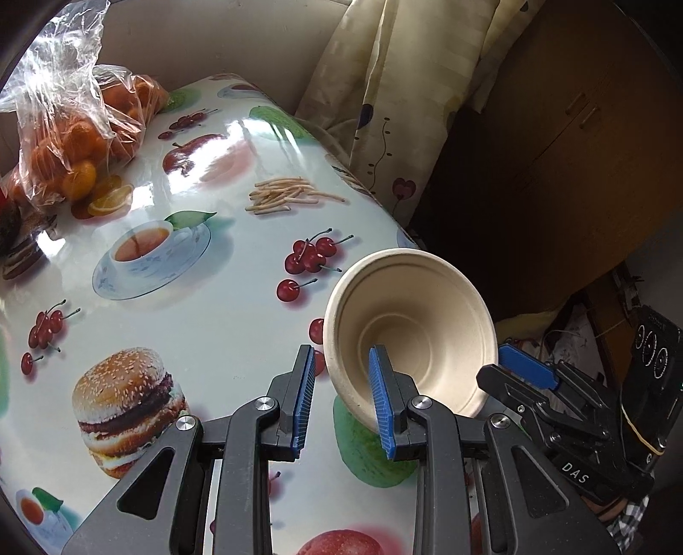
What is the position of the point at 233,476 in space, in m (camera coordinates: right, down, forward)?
(-0.026, 0.046, 0.048)

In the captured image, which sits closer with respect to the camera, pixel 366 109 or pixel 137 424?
pixel 137 424

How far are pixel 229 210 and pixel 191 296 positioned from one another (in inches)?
3.37

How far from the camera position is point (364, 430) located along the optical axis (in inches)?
6.65

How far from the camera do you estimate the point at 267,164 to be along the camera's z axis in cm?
24.5

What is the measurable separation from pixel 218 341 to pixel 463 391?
0.18 m

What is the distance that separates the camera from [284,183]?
240 millimetres

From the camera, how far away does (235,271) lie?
19.0 cm

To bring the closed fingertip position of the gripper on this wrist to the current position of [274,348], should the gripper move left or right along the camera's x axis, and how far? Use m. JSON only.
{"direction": "left", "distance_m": 0.045}

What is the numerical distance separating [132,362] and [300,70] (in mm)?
605

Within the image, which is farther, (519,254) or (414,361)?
(519,254)

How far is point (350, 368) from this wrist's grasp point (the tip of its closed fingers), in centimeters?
3.9

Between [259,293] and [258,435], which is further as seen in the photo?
[259,293]

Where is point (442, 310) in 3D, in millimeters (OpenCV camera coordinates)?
(83, 19, 202)

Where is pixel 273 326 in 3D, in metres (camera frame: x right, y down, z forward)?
(-0.047, 0.028, 0.182)

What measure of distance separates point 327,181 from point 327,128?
0.36 metres

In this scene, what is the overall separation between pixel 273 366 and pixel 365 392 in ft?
0.21

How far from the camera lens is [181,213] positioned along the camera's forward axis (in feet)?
0.63

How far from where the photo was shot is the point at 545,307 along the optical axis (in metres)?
0.69

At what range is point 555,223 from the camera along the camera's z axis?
564 millimetres

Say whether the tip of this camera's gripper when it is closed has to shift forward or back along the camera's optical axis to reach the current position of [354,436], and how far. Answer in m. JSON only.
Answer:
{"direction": "forward", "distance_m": 0.034}

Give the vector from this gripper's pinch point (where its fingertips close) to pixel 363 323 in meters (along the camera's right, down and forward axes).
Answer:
(0.017, -0.008, 0.062)

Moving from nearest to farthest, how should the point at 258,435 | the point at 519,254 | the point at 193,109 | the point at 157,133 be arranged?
the point at 258,435, the point at 157,133, the point at 193,109, the point at 519,254

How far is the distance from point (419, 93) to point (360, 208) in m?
0.24

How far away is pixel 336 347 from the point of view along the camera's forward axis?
5.59 inches

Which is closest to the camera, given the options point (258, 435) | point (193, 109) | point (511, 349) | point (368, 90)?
point (258, 435)

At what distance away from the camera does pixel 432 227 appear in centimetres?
82.6
